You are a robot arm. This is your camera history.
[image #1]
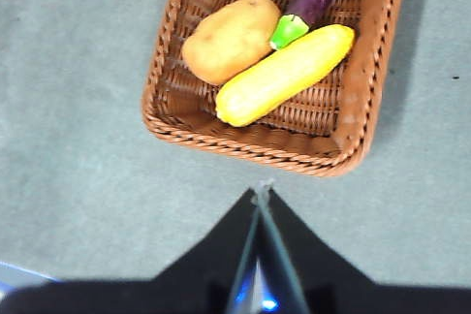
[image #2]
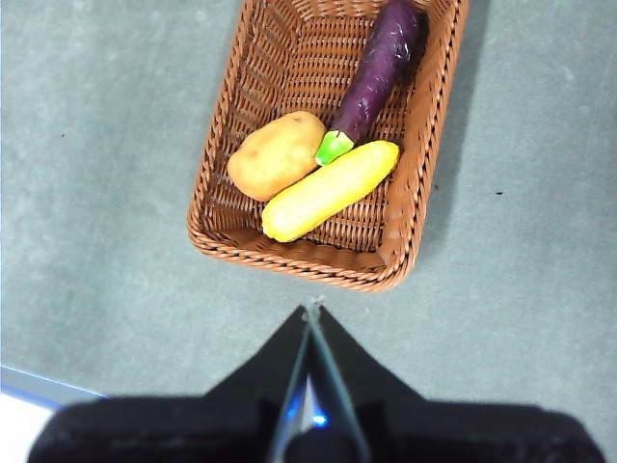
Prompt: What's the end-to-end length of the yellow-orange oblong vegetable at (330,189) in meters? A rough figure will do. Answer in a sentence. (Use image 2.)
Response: Measured along its longest side, the yellow-orange oblong vegetable at (330,189) is about 0.13 meters.

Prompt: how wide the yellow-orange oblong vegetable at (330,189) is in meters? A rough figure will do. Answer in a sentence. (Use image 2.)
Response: To grasp the yellow-orange oblong vegetable at (330,189), the gripper must open about 0.04 meters.

